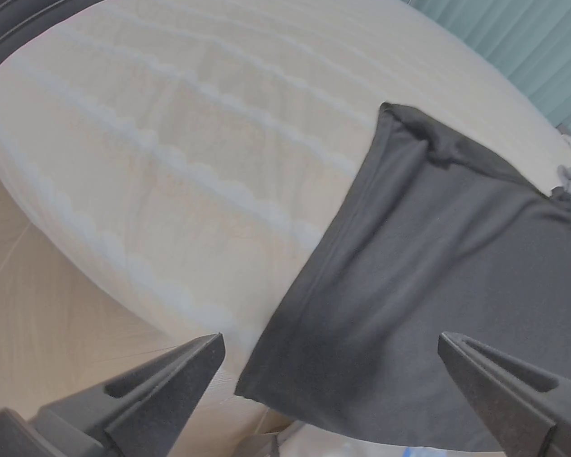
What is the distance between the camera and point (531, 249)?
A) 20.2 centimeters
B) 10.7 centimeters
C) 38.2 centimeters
A) 20.2 centimeters

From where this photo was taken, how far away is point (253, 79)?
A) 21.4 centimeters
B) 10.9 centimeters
A) 21.4 centimeters

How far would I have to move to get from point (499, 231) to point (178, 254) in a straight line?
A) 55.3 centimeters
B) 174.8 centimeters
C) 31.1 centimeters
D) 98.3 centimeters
C) 31.1 centimeters

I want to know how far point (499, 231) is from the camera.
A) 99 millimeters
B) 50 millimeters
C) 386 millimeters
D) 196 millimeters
D) 196 millimeters

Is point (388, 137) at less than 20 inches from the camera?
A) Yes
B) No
A) Yes

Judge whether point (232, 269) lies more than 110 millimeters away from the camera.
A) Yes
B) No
A) Yes

